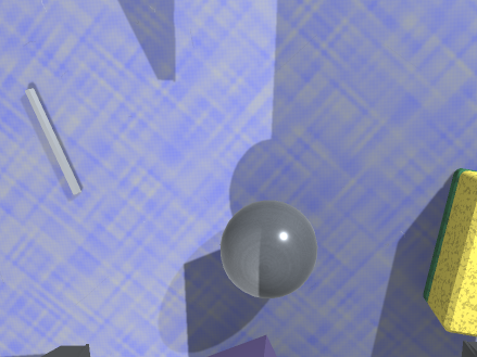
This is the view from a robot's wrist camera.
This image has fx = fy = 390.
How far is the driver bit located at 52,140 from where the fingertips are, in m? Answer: Roughly 0.15 m.
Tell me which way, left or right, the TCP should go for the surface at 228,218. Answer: Left.
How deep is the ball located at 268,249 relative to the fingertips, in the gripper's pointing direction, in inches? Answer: Roughly 2 in.
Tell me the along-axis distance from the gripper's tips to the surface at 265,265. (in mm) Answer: Roughly 46 mm.
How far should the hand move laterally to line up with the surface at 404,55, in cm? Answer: Right 6 cm.
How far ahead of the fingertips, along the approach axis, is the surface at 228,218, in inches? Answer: Roughly 4 in.
